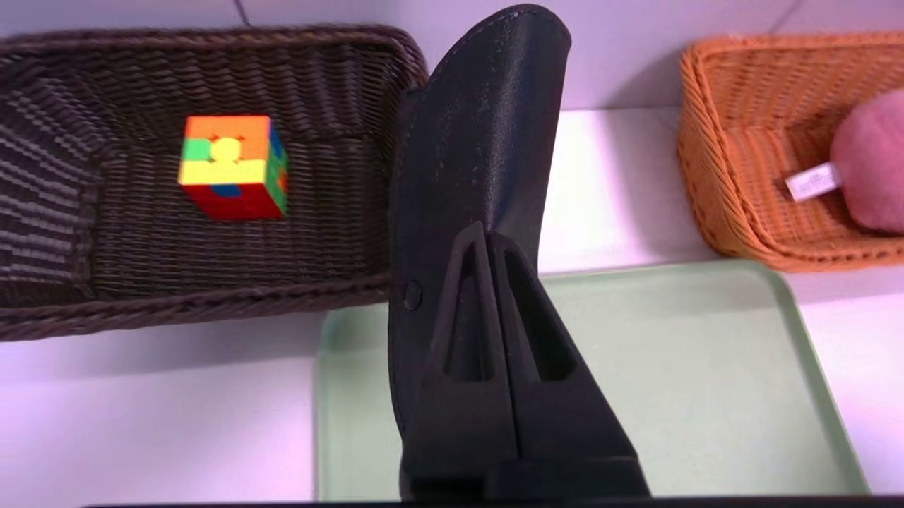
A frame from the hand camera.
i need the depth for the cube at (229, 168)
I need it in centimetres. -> About 30.5 cm from the camera.
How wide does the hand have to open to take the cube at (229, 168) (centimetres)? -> roughly 7.3 cm
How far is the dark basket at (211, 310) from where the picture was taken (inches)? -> Roughly 10.4 in from the viewpoint.
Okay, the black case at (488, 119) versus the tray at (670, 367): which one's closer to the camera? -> Looks like the black case.
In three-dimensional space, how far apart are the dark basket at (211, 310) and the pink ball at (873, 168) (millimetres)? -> That's roughly 509 mm.
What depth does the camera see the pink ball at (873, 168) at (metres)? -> The camera is 0.371 m from the pink ball at (873, 168).
